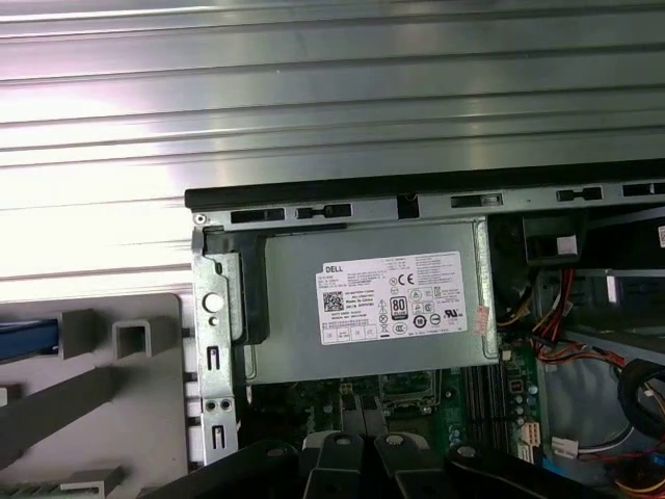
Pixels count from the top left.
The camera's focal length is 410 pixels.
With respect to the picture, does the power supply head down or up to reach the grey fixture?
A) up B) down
B
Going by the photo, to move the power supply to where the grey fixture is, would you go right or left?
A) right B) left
B
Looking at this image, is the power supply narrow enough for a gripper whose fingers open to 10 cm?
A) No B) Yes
B
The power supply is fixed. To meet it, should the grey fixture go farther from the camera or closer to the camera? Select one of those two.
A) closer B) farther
A
